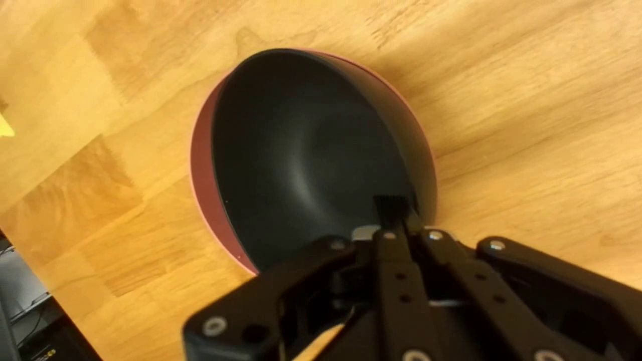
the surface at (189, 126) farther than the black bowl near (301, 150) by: 0.058 metres
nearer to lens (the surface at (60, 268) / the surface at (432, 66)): The surface at (432, 66)
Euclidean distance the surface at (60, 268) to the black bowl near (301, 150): 0.380 metres
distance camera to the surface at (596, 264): 0.272 metres
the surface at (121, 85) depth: 0.337 metres
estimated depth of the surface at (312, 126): 0.264 metres
